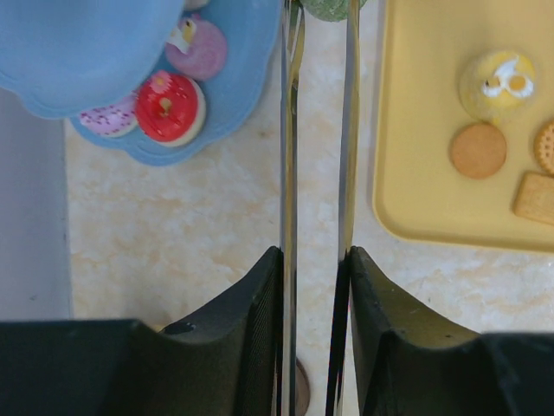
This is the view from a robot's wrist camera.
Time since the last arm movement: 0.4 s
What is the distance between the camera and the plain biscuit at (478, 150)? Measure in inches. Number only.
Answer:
11.1
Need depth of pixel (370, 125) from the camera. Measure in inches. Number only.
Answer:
12.6
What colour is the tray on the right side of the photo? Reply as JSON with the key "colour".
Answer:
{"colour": "yellow"}
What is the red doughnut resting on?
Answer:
A blue plate
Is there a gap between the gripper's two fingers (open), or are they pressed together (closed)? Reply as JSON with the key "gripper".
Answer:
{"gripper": "open"}
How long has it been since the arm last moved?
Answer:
0.4 s
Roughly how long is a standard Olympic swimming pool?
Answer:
A standard Olympic swimming pool is 50 metres long.
